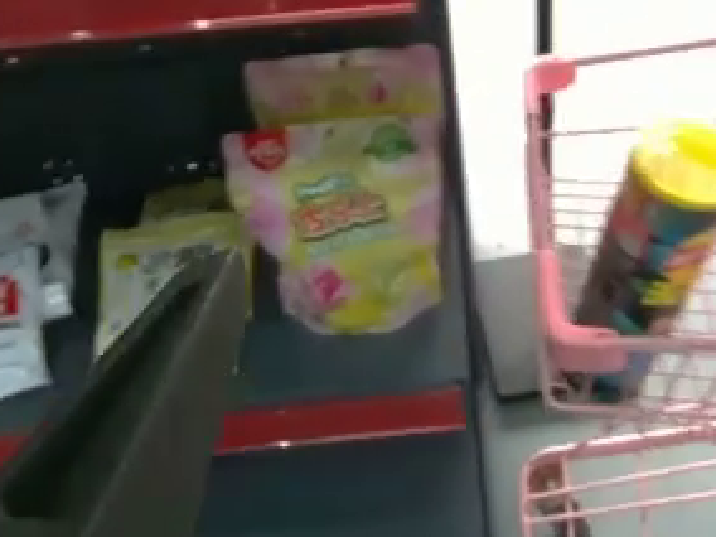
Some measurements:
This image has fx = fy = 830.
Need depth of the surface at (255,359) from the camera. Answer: About 30.6 inches.
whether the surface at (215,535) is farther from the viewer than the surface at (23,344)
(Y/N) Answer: Y.
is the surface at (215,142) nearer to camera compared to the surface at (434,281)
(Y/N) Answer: N.
